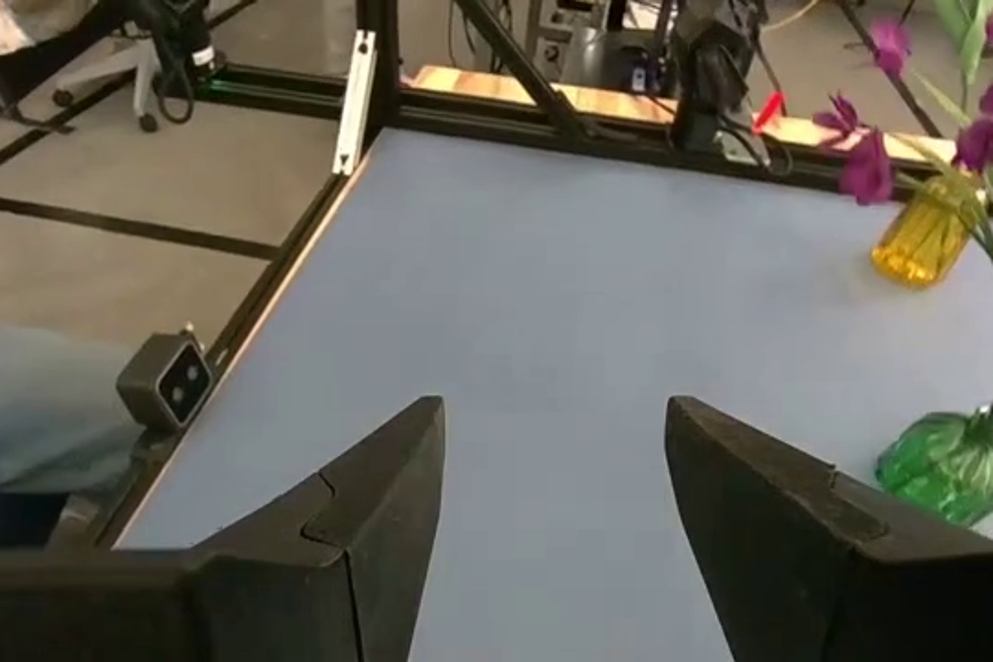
**How far must the jaws travel forward to reach the level of the green vase near x=947, y=467? (in centimetres) Return JSON.**
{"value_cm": 20.7}

**If I want the fingers aimed exactly at the green vase near x=947, y=467, how do I shift them without going forward? (in centimetres) Return JSON. Use signs: + is right and up.**
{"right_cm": 25.0, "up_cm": -14.9}

